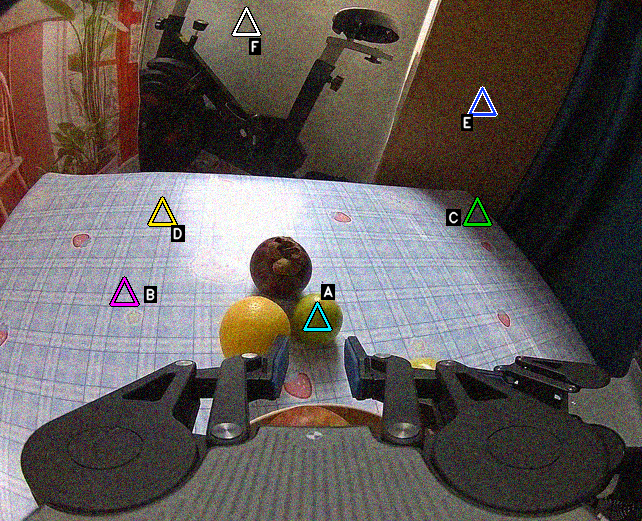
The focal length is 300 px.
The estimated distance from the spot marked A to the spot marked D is 26 cm.
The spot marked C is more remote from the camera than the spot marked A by 31 cm.
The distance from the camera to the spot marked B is 26 cm.
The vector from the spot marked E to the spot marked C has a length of 24 cm.
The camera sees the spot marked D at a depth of 35 cm.
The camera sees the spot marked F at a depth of 89 cm.
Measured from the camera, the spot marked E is 47 cm away.
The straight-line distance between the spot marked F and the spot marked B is 123 cm.
